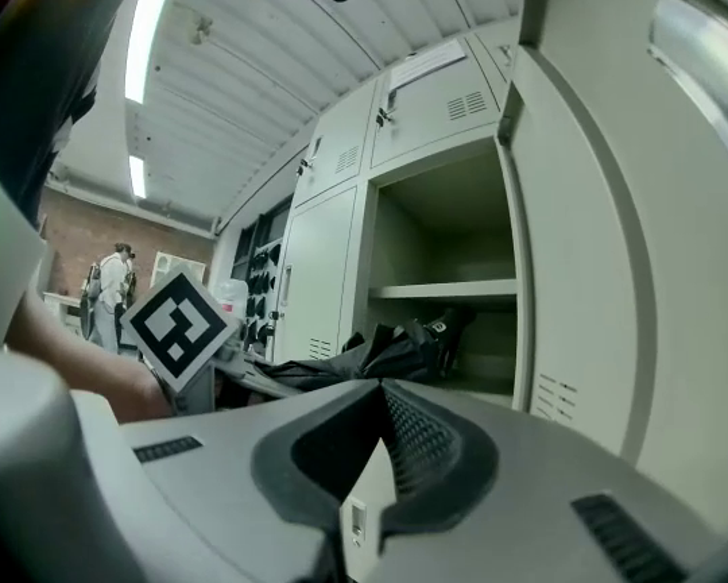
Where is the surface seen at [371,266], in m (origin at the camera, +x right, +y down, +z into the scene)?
(0.014, -0.047, 0.382)

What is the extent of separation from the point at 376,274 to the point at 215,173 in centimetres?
319.3

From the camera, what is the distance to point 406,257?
48.9cm

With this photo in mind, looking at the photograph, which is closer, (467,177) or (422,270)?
(467,177)

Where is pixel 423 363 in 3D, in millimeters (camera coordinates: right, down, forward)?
(62, 77, 203)

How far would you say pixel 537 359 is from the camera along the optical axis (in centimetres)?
16.3

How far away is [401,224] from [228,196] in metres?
3.555

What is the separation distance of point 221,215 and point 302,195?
3.974 meters

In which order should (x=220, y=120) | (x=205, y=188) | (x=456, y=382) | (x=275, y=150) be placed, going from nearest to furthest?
(x=456, y=382) < (x=220, y=120) < (x=275, y=150) < (x=205, y=188)

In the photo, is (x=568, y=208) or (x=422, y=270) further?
(x=422, y=270)

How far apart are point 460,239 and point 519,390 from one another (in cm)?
55.1

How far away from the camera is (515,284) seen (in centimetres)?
22.3

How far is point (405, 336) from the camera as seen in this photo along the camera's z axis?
0.212 meters

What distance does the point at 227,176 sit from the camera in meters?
2.333

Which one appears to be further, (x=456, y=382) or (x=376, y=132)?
(x=456, y=382)

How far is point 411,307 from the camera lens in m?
0.479

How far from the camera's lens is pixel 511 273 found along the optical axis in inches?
19.77

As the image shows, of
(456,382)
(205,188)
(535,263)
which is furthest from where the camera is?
(205,188)

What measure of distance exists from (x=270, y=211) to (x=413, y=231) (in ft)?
10.007

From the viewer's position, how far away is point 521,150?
172 millimetres

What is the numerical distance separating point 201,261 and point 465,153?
4.640 metres

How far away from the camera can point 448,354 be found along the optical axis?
304 millimetres

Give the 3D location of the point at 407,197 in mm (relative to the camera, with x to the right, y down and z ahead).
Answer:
(96, -210, 421)
